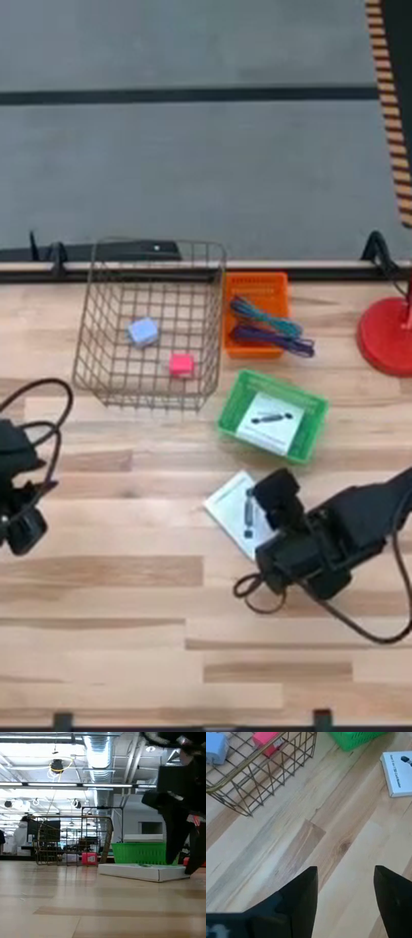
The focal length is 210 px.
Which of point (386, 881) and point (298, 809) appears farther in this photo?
point (298, 809)

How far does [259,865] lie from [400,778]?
0.269m

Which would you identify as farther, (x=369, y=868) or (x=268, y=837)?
(x=268, y=837)

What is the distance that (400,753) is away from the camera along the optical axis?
0.354m

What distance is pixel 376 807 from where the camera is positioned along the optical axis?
336mm

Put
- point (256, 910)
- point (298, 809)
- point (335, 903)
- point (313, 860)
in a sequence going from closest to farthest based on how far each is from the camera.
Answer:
point (256, 910)
point (335, 903)
point (313, 860)
point (298, 809)

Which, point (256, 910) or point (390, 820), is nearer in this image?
point (256, 910)

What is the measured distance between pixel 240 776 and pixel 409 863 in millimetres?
315

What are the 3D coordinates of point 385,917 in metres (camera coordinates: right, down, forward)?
(0.033, 0.036, 0.086)

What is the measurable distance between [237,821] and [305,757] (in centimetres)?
16.6

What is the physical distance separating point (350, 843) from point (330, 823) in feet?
0.148

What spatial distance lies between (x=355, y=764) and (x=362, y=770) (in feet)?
0.060

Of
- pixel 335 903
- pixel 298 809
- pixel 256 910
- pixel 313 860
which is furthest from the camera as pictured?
pixel 298 809

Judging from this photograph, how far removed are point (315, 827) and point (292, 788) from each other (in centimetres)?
8.0

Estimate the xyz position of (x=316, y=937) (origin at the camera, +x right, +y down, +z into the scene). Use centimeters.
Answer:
(1.1, 13.8, 27.3)

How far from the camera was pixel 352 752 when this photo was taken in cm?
37.9

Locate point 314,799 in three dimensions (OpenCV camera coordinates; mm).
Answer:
(10, -60, 348)

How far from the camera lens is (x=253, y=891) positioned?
300 millimetres

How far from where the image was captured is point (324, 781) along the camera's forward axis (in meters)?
0.359

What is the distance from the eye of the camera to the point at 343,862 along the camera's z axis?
0.307 m

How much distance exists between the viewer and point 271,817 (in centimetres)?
34.0

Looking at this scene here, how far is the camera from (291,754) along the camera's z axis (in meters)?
0.381

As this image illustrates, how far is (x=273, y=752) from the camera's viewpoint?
381mm
